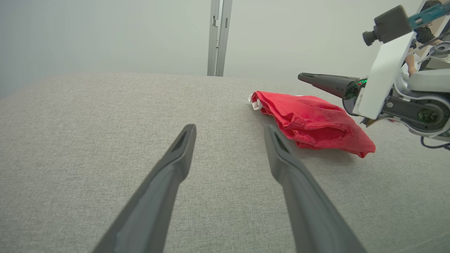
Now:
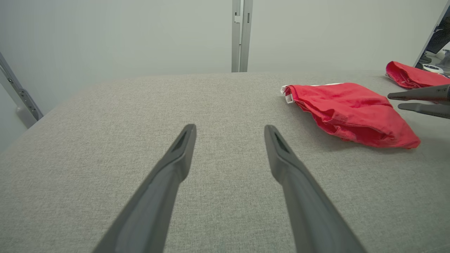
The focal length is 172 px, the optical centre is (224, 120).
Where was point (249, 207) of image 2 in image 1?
[197, 219]
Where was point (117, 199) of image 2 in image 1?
[52, 208]
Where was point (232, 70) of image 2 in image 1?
[208, 74]
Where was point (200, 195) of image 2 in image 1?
hidden
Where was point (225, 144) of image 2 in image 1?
hidden
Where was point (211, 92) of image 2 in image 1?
[177, 95]
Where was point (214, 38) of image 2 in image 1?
[190, 39]
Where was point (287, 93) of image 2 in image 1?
[254, 100]
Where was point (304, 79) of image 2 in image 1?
[273, 88]
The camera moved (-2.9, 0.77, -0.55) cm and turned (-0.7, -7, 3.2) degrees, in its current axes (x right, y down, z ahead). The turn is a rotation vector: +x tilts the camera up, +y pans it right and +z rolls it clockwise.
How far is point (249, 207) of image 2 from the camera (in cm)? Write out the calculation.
Match in image 1: (197, 219)
Lens distortion: small
Without the rotation = (197, 219) rotated by (0.7, 7, -3.2) degrees = (224, 216)
Disparity in x = 224 - 249 = -25 px
Pixels from centre = 224 - 224 = 0 px
Depth = (focal length × move right - pixels from centre × move ahead) / disparity = (172 × (-2.9) - 0 × (-0.55)) / (-25) = (-498.8 - 0) / (-25) = -498.8 / (-25) = 20.0 cm
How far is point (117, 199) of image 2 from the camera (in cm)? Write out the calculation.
Match in image 1: (52, 208)
Lens distortion: too large to triangulate
Estimated depth ≈ 19.5 cm
